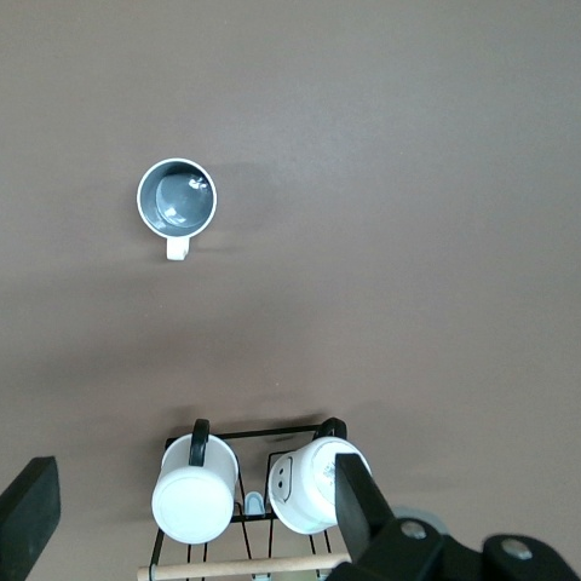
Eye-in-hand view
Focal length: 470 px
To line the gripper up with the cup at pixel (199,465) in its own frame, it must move 166 mm down.
